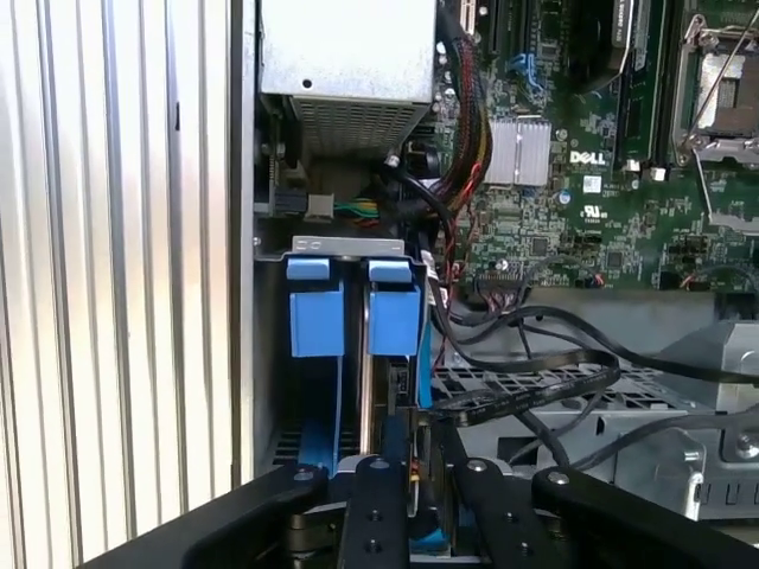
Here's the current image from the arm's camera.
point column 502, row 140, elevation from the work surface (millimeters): 24
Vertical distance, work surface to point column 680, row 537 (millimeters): 270
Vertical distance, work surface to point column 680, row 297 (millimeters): 0
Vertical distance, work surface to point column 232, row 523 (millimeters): 256
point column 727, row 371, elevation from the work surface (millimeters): 97
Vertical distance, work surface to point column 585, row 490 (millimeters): 253
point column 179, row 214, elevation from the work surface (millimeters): 0
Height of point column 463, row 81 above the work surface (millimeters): 88
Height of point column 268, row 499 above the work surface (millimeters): 248
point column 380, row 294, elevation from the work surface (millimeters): 152
